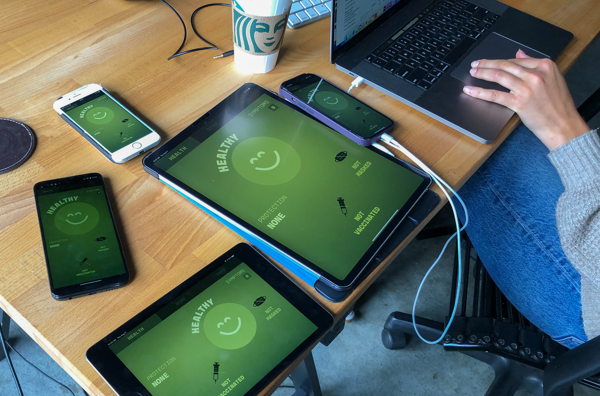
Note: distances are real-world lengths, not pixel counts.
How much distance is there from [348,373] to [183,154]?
989mm

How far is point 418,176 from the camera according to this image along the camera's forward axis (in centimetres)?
60

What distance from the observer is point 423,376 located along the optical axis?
131cm

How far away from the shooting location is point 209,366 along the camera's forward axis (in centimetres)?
44

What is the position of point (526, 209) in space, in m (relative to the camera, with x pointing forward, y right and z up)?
(0.83, 0.46, -0.02)

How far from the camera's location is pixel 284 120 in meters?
0.65

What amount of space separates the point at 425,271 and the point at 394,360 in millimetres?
348

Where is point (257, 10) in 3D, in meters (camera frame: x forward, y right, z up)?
(0.63, -0.07, 0.29)

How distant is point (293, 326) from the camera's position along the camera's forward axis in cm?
48

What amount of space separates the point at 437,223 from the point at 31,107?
4.43 feet

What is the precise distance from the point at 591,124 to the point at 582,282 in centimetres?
167

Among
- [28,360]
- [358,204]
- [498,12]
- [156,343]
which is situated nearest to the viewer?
[156,343]

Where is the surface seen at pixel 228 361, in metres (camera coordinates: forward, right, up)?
(0.45, -0.08, -0.18)

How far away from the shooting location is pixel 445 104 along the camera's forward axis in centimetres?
73

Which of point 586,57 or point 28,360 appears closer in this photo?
point 28,360

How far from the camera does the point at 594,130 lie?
29.1 inches

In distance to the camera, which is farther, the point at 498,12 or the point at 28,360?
the point at 28,360

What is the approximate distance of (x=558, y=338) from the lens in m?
0.80

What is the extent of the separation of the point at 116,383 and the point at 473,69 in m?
0.77

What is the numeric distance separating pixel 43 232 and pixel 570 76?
2.64 metres

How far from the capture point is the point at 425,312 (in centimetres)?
141

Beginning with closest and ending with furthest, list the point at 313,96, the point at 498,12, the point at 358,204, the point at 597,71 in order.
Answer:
the point at 358,204, the point at 313,96, the point at 498,12, the point at 597,71

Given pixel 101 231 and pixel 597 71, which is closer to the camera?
pixel 101 231
